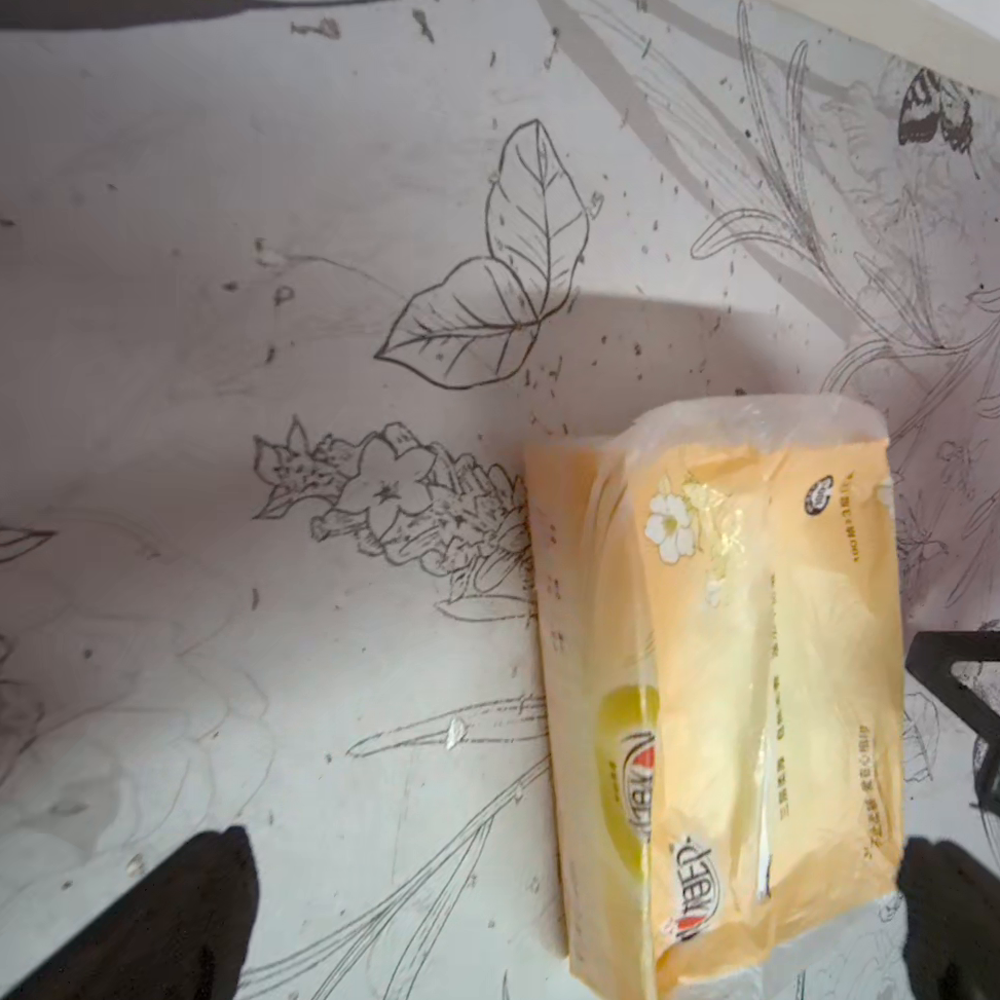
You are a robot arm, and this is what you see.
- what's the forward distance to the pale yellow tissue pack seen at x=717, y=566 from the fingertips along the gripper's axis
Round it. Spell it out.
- six centimetres
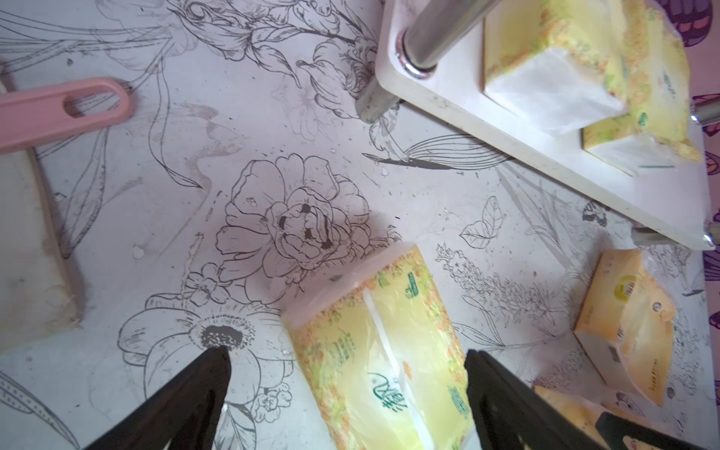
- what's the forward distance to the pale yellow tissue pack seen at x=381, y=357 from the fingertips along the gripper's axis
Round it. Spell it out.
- three centimetres
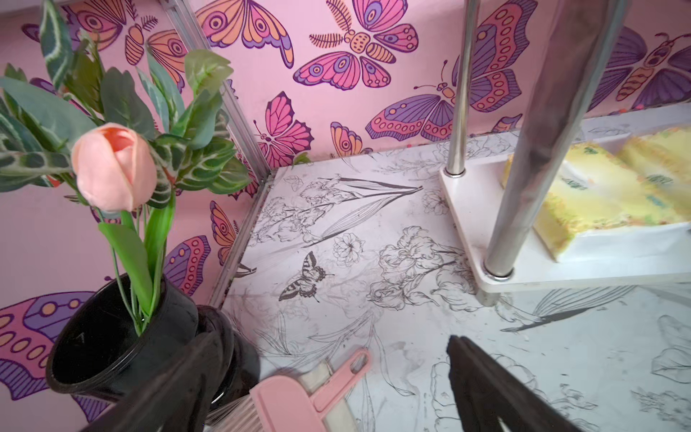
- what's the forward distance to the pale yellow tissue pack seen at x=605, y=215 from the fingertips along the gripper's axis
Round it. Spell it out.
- thirteen centimetres
